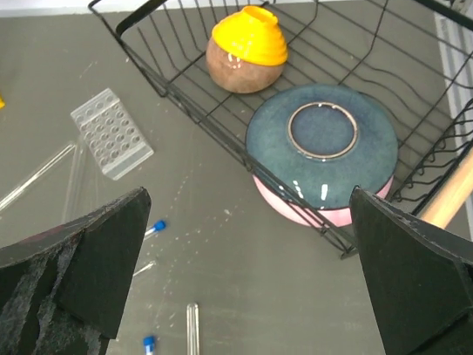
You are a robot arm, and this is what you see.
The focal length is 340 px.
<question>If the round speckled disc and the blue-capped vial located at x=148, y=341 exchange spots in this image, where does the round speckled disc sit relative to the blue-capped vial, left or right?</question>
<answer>left</answer>
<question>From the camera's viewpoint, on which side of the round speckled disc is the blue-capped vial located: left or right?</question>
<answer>left</answer>
